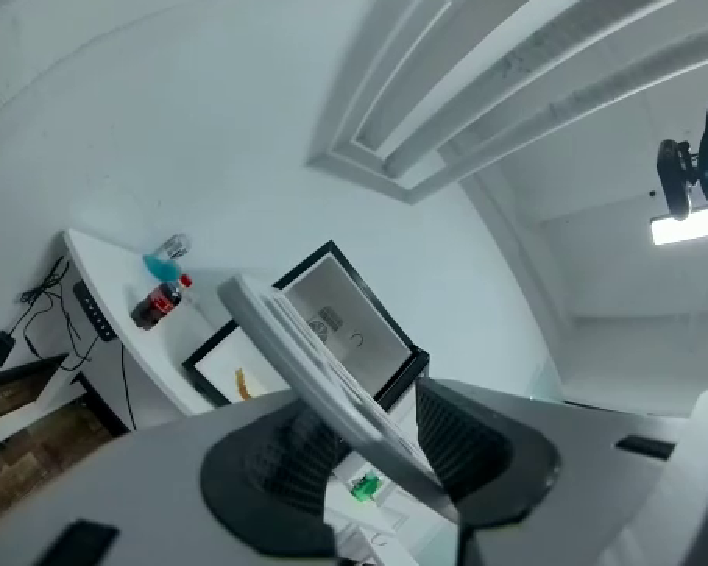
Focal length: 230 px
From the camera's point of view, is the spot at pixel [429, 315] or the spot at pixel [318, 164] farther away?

spot at pixel [429, 315]

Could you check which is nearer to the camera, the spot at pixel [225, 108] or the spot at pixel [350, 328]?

spot at pixel [225, 108]

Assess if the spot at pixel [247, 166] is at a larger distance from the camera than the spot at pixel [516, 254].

No

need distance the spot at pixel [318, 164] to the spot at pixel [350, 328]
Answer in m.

0.884

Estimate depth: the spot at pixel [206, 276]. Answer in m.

0.945

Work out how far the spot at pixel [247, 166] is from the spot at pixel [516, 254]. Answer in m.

2.120

